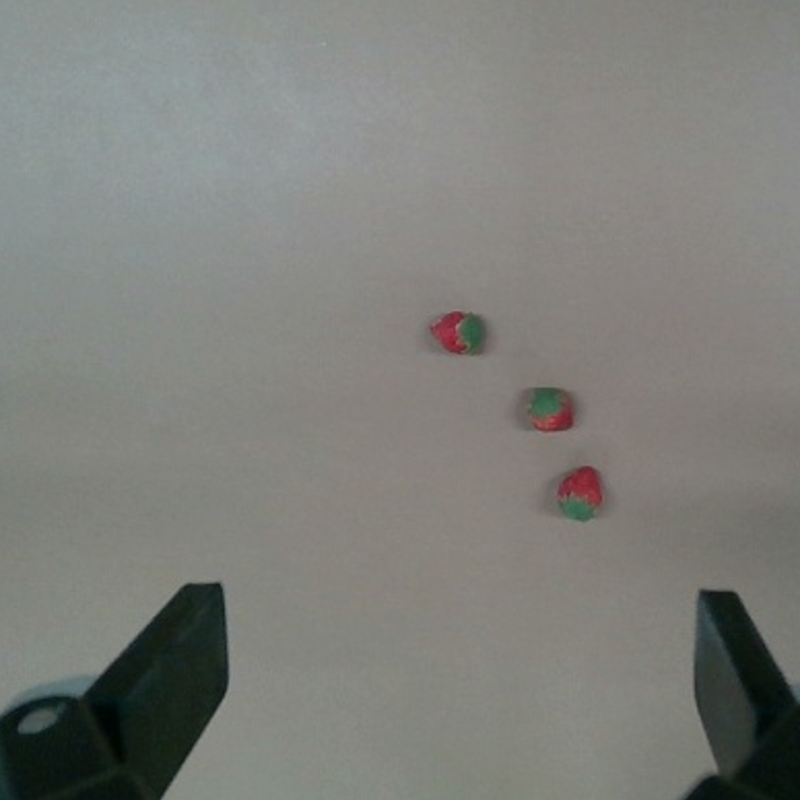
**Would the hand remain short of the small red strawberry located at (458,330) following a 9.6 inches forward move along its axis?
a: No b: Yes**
b

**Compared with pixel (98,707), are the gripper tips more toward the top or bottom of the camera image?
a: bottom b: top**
b

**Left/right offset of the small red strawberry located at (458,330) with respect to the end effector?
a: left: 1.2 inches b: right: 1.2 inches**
a

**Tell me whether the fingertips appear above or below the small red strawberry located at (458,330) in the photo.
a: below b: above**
a

